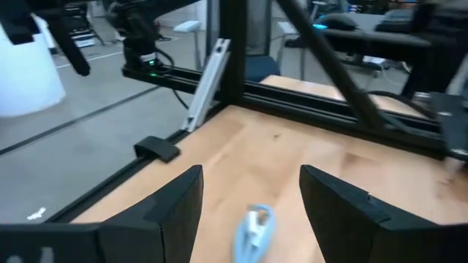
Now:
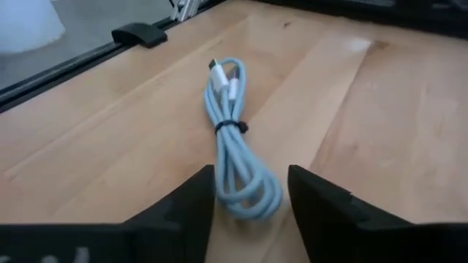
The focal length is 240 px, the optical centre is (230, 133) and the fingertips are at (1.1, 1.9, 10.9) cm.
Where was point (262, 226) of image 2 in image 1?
out of view
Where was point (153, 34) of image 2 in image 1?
[168, 150]
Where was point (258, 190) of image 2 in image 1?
out of view
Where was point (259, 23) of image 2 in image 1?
[254, 134]
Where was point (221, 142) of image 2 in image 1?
out of view
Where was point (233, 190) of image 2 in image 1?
out of view
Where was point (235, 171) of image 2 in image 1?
out of view
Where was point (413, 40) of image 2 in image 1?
[375, 152]
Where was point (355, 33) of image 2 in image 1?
[330, 145]
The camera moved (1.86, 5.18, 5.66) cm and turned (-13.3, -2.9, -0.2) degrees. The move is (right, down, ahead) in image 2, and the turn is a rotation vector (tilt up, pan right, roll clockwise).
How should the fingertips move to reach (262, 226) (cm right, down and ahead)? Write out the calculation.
In image 1: out of view, so can't triangulate
Depth ≈ 10.9 cm
Right of the camera = (x − centre x) × depth ÷ focal length = (262 − 230) × 10.9 ÷ 240 = 1.5 cm
Down from the camera = (y − centre y) × depth ÷ focal length = (226 − 133) × 10.9 ÷ 240 = 4.2 cm
From the fingertips = (right, down, depth) − fingertips = (1.5, 4.2, 10.9) − (1.1, 1.9, 10.9) = (0.4, 2.3, 0.0) cm
Between the fingers? no
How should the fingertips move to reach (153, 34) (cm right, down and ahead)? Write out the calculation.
In image 1: (168, 150)
Lens distortion: small
With the camera's turn undone = (168, 150) rotated by (13.3, 2.9, 0.2) degrees = (180, 94)
Disparity in y = 94 − 34 = 60 px
Pixels from centre = 94 − 133 = -39 px
Depth = (focal length × move down − pixels from centre × move ahead) ÷ disparity = (240 × 5.18 − (-39) × 5.66) ÷ 60 = (1243.2 − (-220.74)) ÷ 60 = 1463.94 ÷ 60 = 24.4 cm
Right of the camera = (x − centre x) × depth ÷ focal length = (153 − 230) × 24.4 ÷ 240 = -7.8 cm
Down from the camera = (y − centre y) × depth ÷ focal length = (34 − 133) × 24.4 ÷ 240 = -10.1 cm
From the fingertips = (right, down, depth) − fingertips = (-7.8, -10.1, 24.4) − (1.1, 1.9, 10.9) = (-8.9, -12.0, 13.5) cm
Between the fingers? no
